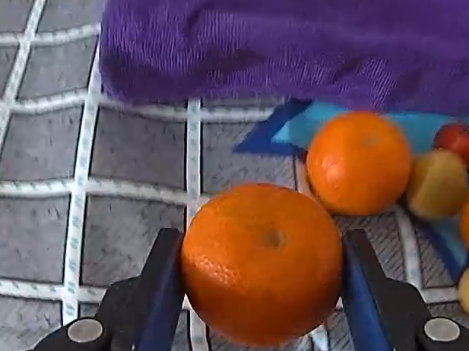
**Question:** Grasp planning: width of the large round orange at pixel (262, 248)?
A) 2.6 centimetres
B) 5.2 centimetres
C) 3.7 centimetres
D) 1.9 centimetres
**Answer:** C

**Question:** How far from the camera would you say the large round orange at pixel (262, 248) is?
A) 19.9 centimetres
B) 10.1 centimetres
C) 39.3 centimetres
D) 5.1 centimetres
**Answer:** B

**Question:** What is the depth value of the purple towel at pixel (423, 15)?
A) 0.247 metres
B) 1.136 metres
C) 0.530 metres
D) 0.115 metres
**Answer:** A

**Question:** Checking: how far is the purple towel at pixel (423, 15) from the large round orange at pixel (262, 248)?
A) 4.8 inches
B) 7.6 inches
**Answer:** B

